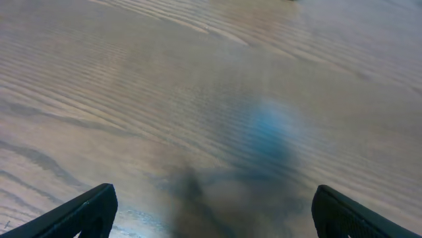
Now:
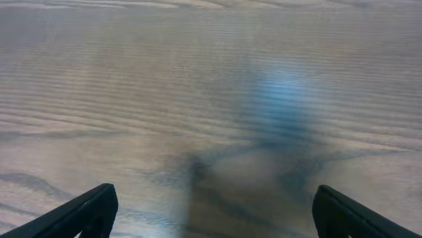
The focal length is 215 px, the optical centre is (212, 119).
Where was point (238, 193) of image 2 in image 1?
[229, 214]
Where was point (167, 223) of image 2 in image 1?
[162, 227]
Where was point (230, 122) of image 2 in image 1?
[234, 150]
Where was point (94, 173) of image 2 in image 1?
[104, 166]
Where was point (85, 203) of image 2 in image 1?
on the gripper
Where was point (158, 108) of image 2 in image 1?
[173, 121]
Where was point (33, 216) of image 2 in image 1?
[39, 193]
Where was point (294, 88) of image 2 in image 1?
[293, 134]
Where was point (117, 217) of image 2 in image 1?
[117, 214]
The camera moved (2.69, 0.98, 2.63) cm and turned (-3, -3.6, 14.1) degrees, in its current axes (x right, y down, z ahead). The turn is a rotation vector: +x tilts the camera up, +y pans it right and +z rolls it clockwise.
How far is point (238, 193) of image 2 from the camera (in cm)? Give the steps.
Same point in image 1: (229, 214)
Lens distortion: small
With the camera's turn undone = (229, 214) rotated by (3, 3.6, -14.1) degrees = (263, 193)
Shift in x = 263 - 238 = 25 px
Pixels from centre = 263 - 212 = 51 px
Depth = (focal length · move right - pixels from centre · move ahead) / shift = (215 · 2.69 - 51 · 2.63) / 25 = (578.35 - 134.13) / 25 = 444.22 / 25 = 17.8 cm
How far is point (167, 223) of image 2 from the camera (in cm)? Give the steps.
Same point in image 1: (162, 227)
Lens distortion: small
With the camera's turn undone = (162, 227) rotated by (3, 3.6, -14.1) degrees = (202, 219)
Shift in x = 202 - 167 = 35 px
Pixels from centre = 202 - 212 = -10 px
Depth = (focal length · move right - pixels from centre · move ahead) / shift = (215 · 2.69 - (-10) · 2.63) / 35 = (578.35 - (-26.3)) / 35 = 604.65 / 35 = 17.3 cm
